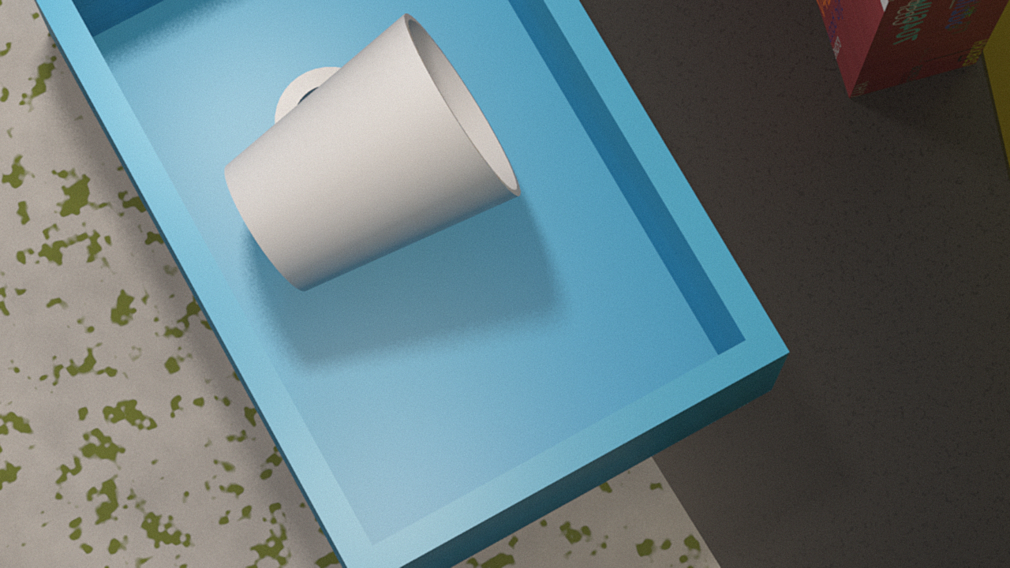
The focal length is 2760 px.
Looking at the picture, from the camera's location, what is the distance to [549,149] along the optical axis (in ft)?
4.02

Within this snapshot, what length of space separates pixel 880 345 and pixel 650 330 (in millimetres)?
101

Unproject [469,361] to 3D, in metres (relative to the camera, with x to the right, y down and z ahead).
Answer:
(-0.016, 0.034, 1.203)

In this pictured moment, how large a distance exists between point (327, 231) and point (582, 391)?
141 mm

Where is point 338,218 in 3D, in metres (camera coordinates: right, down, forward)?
(-0.069, -0.027, 1.136)

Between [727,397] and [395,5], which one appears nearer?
[727,397]

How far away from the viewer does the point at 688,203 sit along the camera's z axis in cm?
114.6

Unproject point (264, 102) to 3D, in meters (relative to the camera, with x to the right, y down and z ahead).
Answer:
(-0.107, -0.081, 1.231)

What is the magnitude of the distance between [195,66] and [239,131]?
0.04 metres

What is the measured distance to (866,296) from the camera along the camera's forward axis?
3.984 ft

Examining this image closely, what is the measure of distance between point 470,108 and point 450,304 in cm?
8.6

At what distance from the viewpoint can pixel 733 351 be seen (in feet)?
3.71

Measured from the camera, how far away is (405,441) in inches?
47.01

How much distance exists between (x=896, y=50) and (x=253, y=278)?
29.6 cm

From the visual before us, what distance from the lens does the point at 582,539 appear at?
1.19 m

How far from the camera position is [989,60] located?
81.62 inches

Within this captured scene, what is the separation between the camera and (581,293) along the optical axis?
3.971 ft

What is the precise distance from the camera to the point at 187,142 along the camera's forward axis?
1.23 meters

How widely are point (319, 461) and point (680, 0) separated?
0.930ft

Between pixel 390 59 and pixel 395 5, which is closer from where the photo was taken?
pixel 390 59
